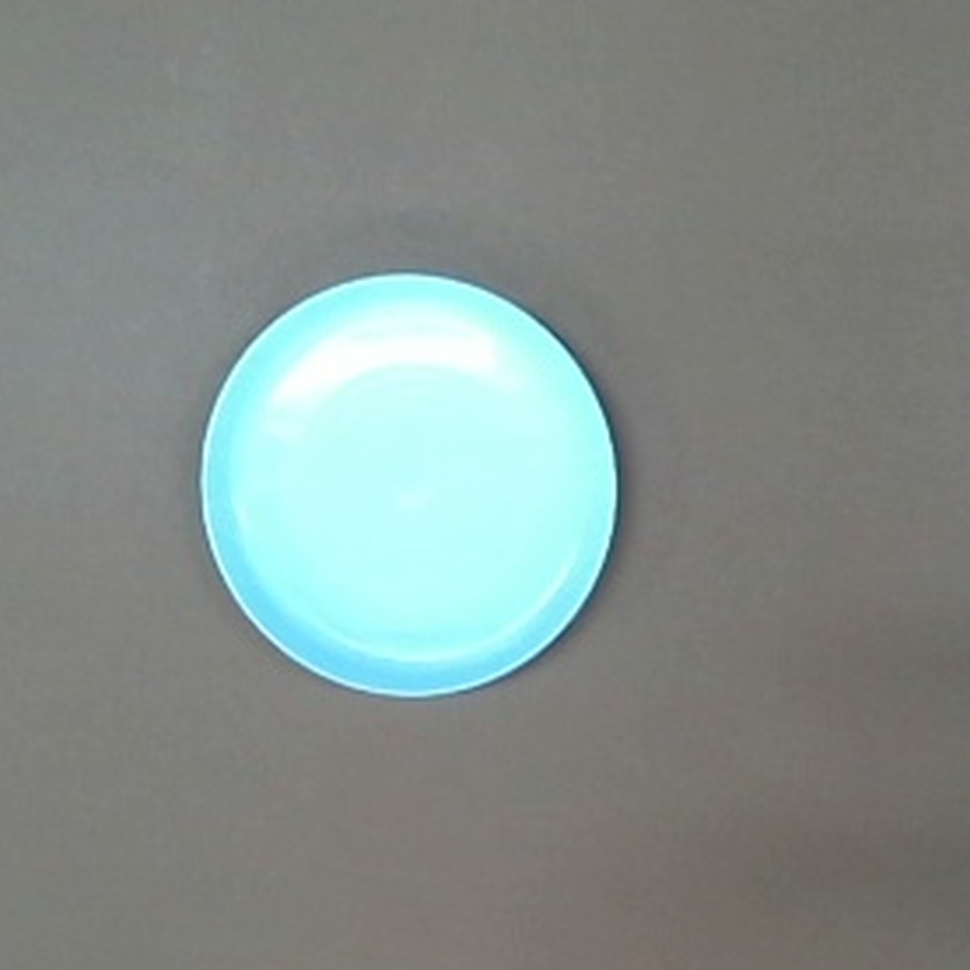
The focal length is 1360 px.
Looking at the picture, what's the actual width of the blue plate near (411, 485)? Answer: 7.3 inches
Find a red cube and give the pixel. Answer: no red cube in view
